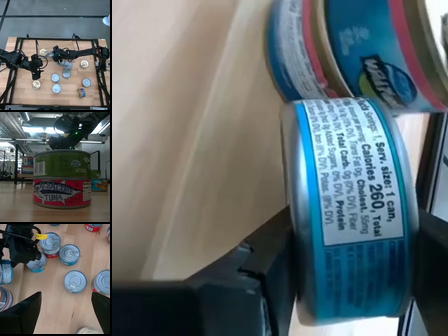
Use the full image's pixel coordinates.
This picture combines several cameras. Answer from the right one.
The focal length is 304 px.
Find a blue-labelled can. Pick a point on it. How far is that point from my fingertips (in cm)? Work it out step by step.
Where the fingertips would meet: pixel (344, 220), depth ~ 10.9 cm
Blue-labelled can: pixel (351, 215), depth ~ 8.3 cm
Forward = object depth - fingertip depth = 8.3 - 10.9 = -2.6 cm
Right of the fingertips ~ -0.1 cm
Down from the fingertips ~ -0.6 cm
Distance = sqrt(forward**2 + right**2 + down**2) = sqrt((-2.6)**2 + (-0.1)**2 + (-0.6)**2) = 2.7 cm
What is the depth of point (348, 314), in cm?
8.9
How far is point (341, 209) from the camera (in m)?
0.083
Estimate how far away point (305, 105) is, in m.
0.101
